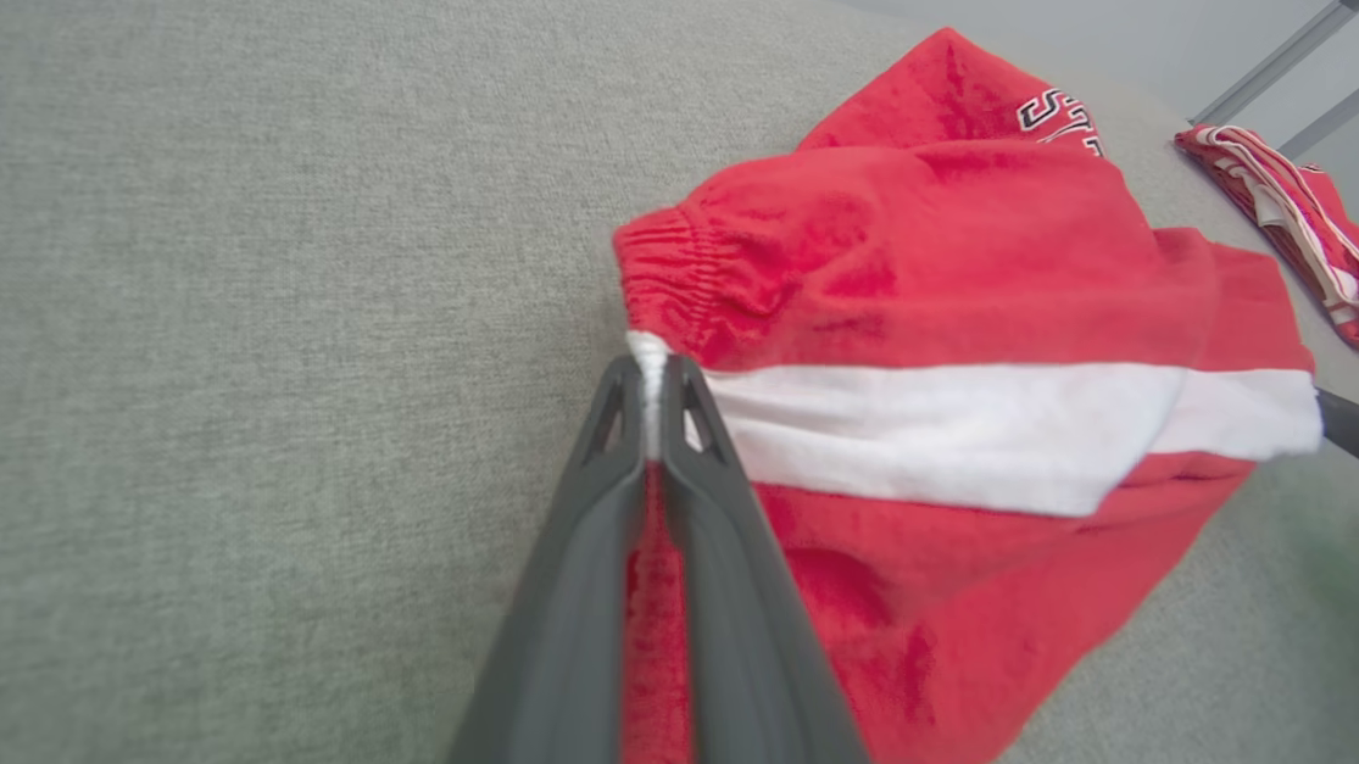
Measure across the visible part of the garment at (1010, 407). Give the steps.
True size: about 17.2 cm
Edge pixels: (830, 116), (1134, 607)
Size in pixels = sqrt((1134 - 830)^2 + (607 - 116)^2) = 577 px
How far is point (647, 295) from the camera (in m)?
0.113
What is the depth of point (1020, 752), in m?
0.141
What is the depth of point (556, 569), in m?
0.064
